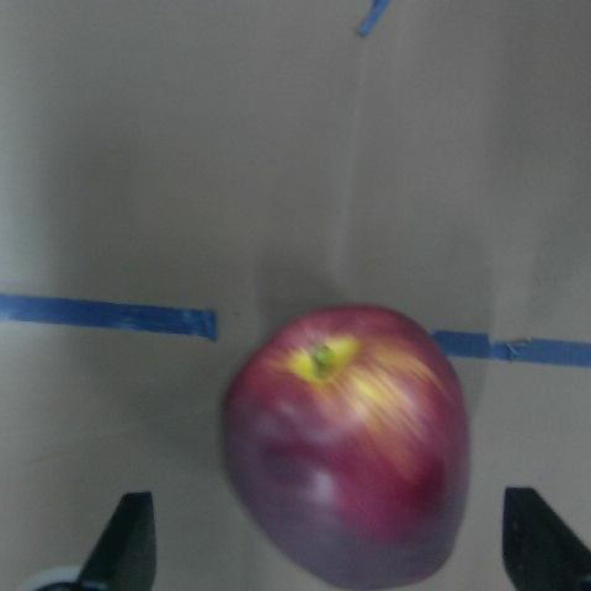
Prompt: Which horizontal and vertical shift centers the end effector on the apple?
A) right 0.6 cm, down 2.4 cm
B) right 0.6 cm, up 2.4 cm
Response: B

